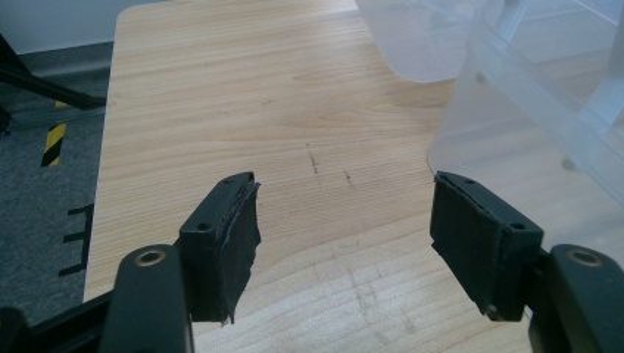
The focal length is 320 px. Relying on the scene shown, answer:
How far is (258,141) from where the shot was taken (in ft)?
0.809

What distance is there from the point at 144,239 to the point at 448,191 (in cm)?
18.1

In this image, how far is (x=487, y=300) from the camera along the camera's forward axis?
7.6 centimetres

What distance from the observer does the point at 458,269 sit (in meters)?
0.090

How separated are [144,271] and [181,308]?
15 millimetres

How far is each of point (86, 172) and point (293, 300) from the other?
102.2 centimetres

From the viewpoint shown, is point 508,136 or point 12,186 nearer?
point 508,136

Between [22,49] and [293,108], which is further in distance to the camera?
[22,49]

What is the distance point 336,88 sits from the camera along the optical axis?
0.284 metres

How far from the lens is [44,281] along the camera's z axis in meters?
0.765

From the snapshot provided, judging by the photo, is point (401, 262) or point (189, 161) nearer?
point (401, 262)

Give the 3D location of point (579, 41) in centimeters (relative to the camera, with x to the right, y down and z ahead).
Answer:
(10.9, -5.5, 13.0)

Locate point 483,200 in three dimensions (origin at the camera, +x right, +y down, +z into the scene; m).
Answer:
(0.044, 0.006, 0.082)

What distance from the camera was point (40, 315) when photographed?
722mm

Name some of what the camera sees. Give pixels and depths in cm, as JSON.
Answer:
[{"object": "pale wooden table", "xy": [221, 111], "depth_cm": 26.6}]

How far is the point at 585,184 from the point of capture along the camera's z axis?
128mm

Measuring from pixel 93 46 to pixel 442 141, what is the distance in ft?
4.754

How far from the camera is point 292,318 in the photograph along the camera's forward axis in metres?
0.172
